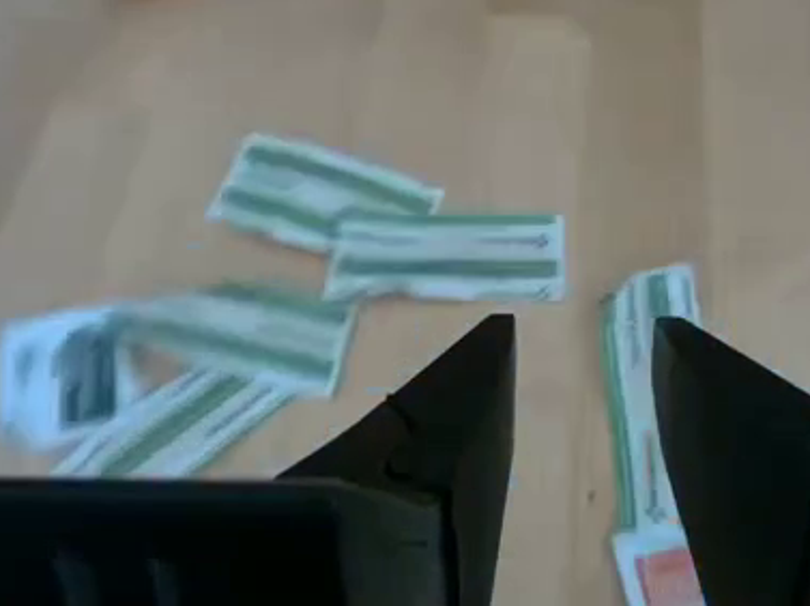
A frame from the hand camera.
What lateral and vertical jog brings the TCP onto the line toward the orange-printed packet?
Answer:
right by 3.6 cm, down by 11.3 cm
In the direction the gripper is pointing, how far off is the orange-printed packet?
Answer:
roughly 6.6 cm
